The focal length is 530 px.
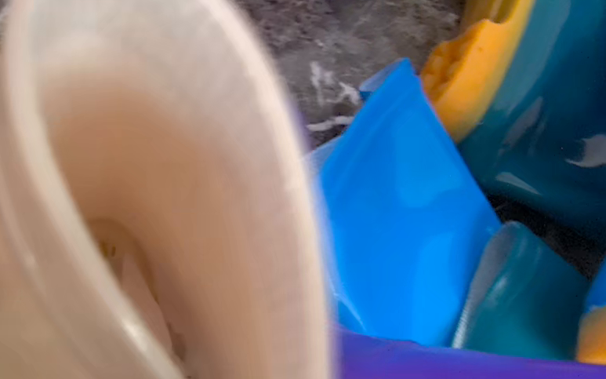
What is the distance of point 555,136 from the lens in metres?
0.381

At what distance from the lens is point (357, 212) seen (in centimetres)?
28.4

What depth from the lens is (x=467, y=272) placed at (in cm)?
32.1

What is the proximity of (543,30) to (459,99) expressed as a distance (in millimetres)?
67

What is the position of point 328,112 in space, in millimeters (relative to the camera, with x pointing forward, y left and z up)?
(373, -14, 47)

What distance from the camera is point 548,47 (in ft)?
1.197

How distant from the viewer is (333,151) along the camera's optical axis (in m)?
0.279

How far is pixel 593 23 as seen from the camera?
38.4 centimetres

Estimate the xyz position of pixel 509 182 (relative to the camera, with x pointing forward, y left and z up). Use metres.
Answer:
(0.374, -0.133, 0.002)

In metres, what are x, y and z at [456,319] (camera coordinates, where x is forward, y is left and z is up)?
(0.309, -0.085, -0.071)

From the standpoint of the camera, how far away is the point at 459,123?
13.81 inches

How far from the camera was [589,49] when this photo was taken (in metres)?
0.383

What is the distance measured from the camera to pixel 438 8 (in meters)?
0.418
